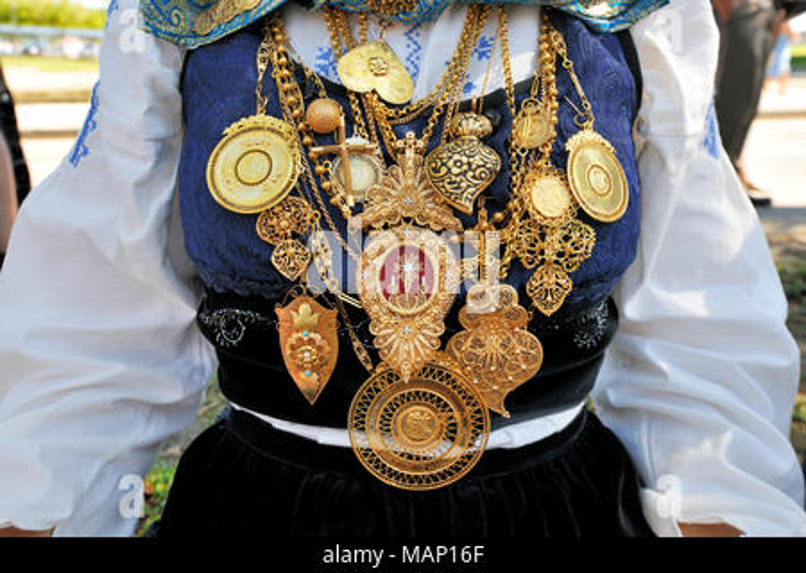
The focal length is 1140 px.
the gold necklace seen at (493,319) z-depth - 85.5 cm
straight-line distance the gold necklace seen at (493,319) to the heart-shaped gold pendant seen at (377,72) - 20.5 cm
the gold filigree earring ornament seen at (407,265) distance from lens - 84.3 cm
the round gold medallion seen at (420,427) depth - 86.1 cm
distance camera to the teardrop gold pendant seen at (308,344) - 85.0 cm
